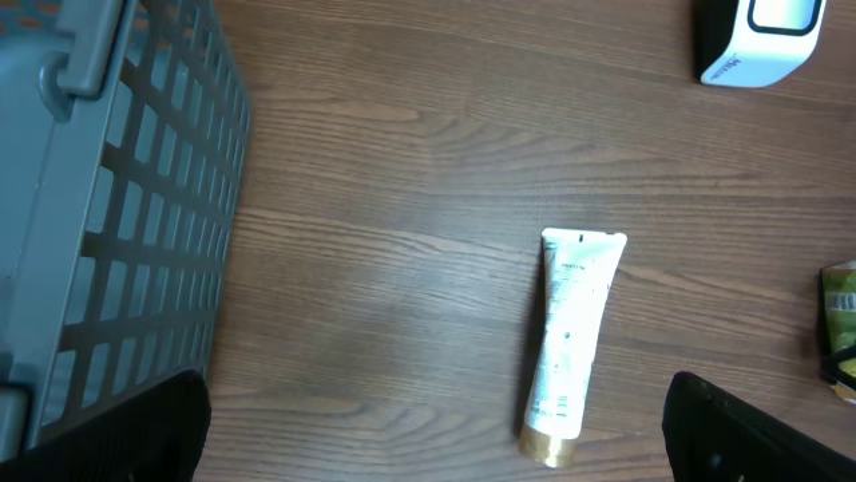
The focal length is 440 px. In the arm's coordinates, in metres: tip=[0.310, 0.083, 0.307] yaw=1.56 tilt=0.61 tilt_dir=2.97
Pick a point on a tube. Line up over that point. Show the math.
Tube: pixel (581, 252)
Going straight down, the gripper lands at: (390, 325)
Offset right in the picture ≈ 0.172 m
Offset up in the picture ≈ 0.070 m
Picture right, in the arm's axes = (cos(yaw), sin(yaw)) = (cos(1.56), sin(1.56)) = (0.011, 1.000)
Picture up, in the arm's axes = (-sin(yaw), cos(yaw)) = (-1.000, 0.011)
Move = offset right × picture right + offset up × picture up = 0.172 × (0.011, 1.000) + 0.070 × (-1.000, 0.011) = (-0.068, 0.173) m
Goal = tip + move = (0.310, 0.083) + (-0.068, 0.173) = (0.242, 0.256) m
Distance to move = √((-0.068)² + 0.173²) = 0.186 m
Lined up to begin with (within 0.02 m)? 0.186 ≥ 0.02, so no
